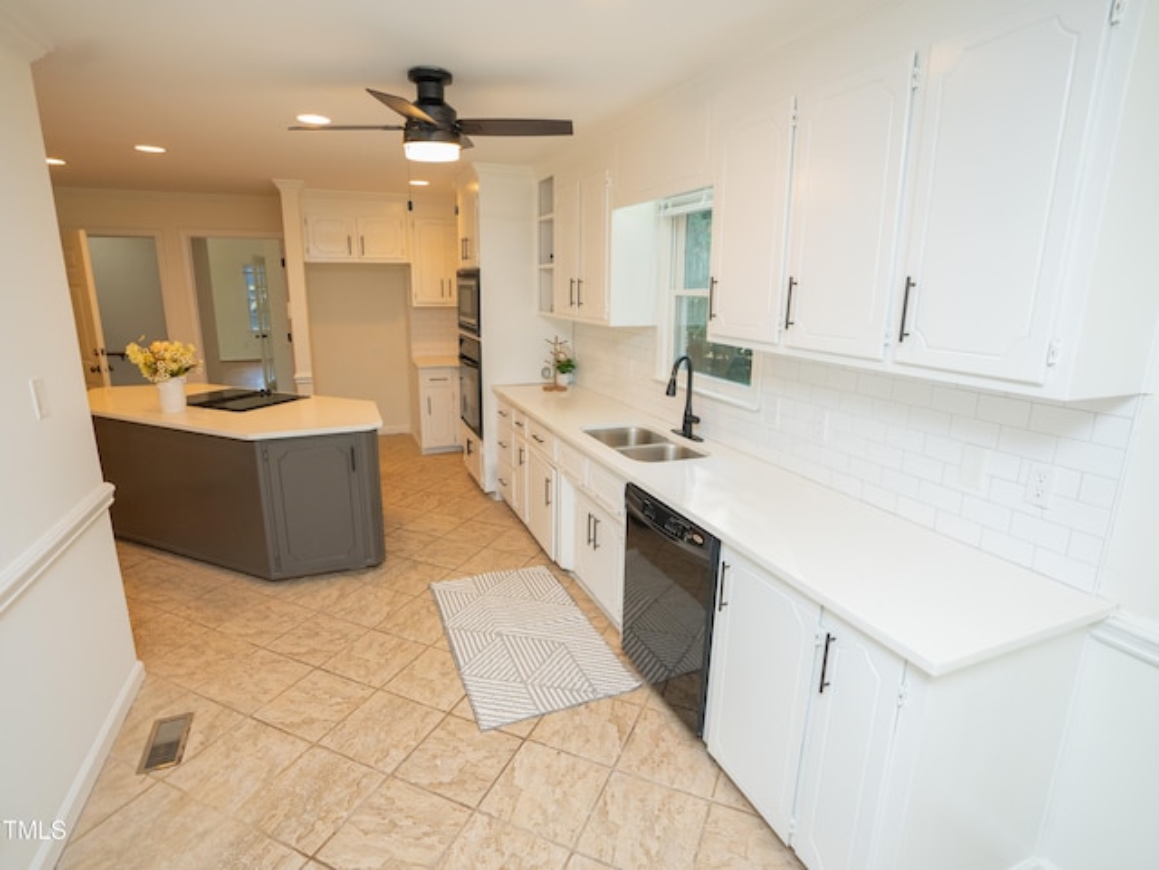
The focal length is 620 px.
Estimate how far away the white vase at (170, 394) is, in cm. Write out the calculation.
Endpoints: (171, 377), (171, 413)
Physical size ≈ 20.7 cm
Size in pixels = 413 - 377 = 36 px
Depth = focal length × physical size / size in pixels = 620 × 20.7 / 36 = 356.5 cm
